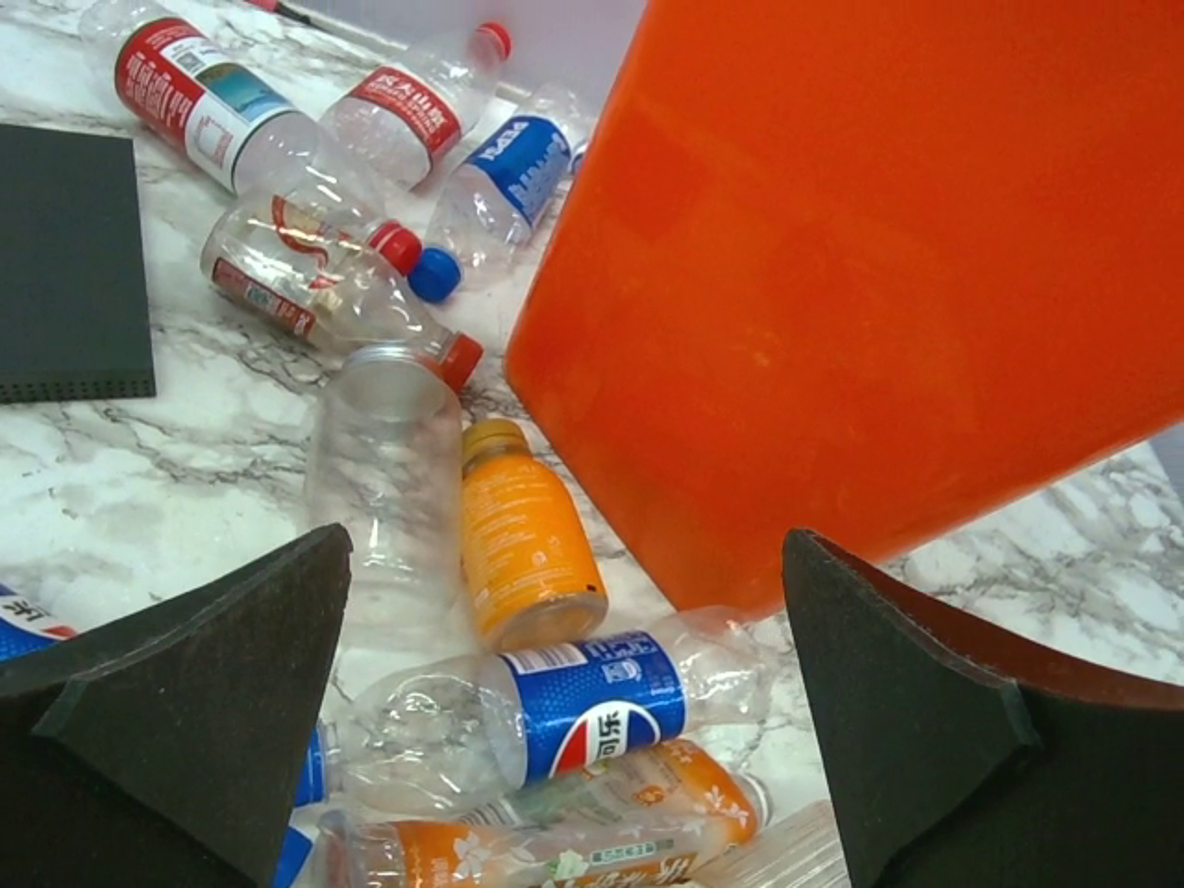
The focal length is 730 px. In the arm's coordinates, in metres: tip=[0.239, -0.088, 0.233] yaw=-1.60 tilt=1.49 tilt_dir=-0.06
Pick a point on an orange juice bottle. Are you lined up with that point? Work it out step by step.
Orange juice bottle: at (537, 587)
Going straight down, the gripper lands at: (389, 744)
Gap right in the image ~ 0.049 m
Gap up in the image ~ 0.066 m
Image right, in the arm's axes = (cos(yaw), sin(yaw)) = (cos(-1.60), sin(-1.60)) = (-0.029, -1.000)
Image up, in the arm's axes = (-sin(yaw), cos(yaw)) = (1.000, -0.029)
Move = gap right * image right + gap up * image up = 0.049 * (-0.029, -1.000) + 0.066 * (1.000, -0.029) = (0.065, -0.051) m
New position = tip + move = (0.239, -0.088) + (0.065, -0.051) = (0.304, -0.139) m
Distance to move = sqrt(0.065**2 + (-0.051)**2) = 0.083 m
Lined up (within 0.02 m)? 0.083 >= 0.02, so no
